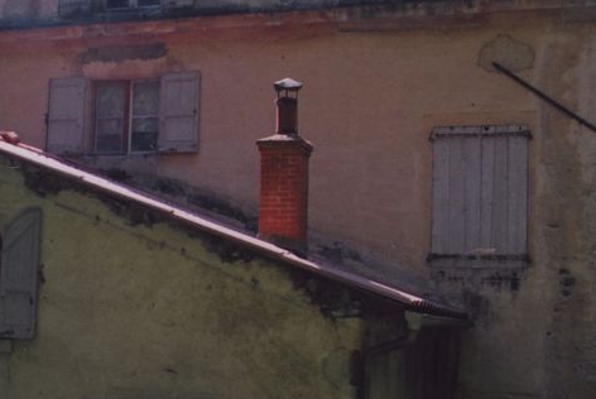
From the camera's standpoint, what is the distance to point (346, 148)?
12114 mm

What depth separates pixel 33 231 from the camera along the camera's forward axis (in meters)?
9.06

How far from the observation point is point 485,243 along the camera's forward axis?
11.6 meters

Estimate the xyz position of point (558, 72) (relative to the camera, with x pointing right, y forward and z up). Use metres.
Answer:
(3.08, 11.81, 1.52)

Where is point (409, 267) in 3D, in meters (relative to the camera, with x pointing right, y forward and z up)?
(1.35, 11.68, -0.84)

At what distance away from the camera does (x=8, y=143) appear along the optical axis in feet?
32.3

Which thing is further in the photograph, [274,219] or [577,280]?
[577,280]

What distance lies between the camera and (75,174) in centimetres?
885

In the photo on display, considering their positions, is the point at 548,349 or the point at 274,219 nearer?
the point at 274,219

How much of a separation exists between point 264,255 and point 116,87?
571 cm

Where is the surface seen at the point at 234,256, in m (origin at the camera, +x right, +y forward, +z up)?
(-0.59, 8.51, -0.53)

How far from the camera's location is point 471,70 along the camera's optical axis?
12.0 metres

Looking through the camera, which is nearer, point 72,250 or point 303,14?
point 72,250

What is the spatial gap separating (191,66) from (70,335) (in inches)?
199

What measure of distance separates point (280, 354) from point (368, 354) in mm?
766

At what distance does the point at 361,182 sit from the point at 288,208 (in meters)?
2.65

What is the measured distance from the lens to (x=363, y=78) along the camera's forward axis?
12215 mm

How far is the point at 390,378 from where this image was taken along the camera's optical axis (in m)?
9.32

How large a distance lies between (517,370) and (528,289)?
0.96m

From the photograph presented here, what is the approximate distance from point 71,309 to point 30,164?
59.6 inches

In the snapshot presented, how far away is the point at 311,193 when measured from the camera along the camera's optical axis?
39.7 feet
